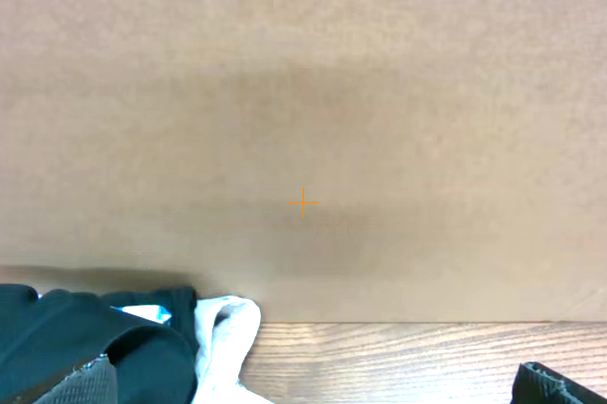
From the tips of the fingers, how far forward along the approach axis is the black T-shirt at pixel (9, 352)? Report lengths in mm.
Around 130 millimetres forward.
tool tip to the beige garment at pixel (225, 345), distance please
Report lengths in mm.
That's about 319 millimetres.
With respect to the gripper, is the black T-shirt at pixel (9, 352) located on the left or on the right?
Left, as far as I can tell.
